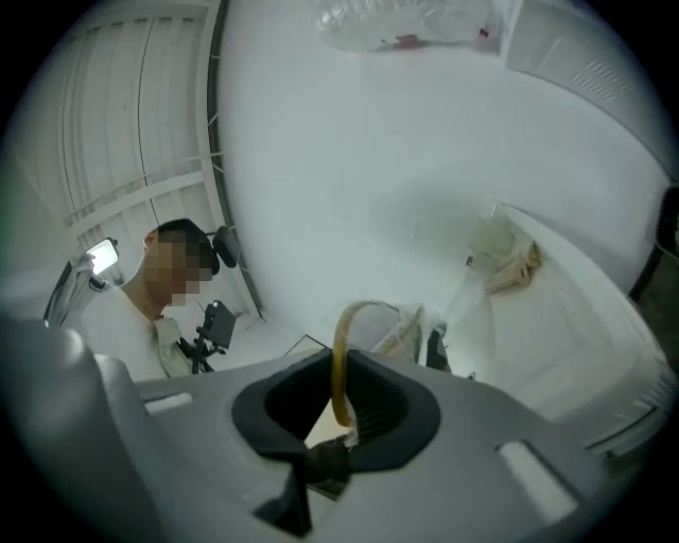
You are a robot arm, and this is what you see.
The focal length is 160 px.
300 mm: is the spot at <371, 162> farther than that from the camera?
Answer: Yes
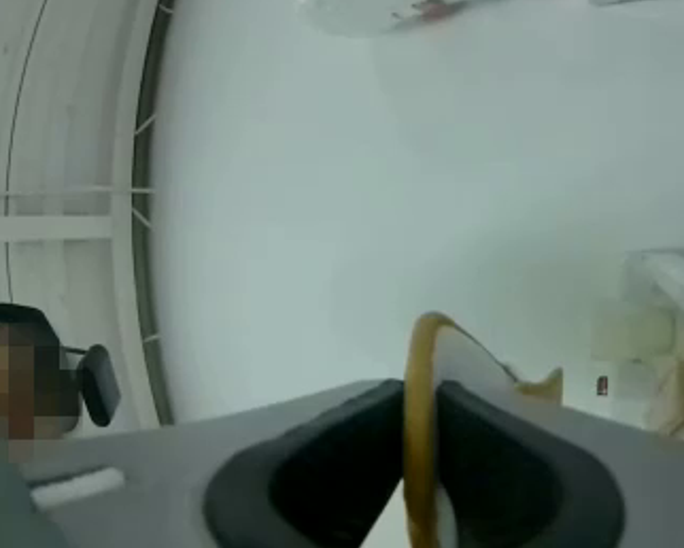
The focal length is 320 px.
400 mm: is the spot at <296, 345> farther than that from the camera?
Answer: Yes
